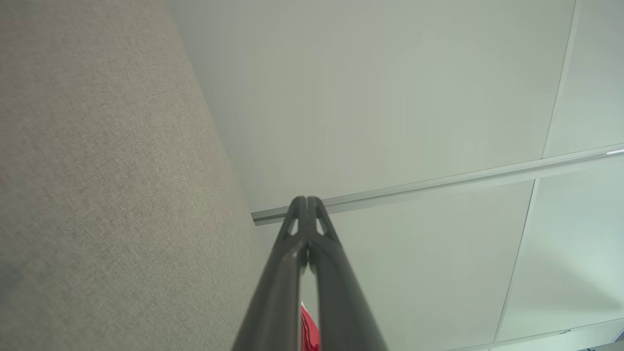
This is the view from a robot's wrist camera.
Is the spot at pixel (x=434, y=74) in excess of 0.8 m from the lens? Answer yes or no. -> No.
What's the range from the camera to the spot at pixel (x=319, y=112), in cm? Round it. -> 59 cm.
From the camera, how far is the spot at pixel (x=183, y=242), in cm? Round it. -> 22 cm.
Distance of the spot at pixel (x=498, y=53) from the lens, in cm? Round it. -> 51 cm.
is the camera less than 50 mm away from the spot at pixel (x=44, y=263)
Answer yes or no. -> No.
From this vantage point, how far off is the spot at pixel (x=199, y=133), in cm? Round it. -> 30 cm.
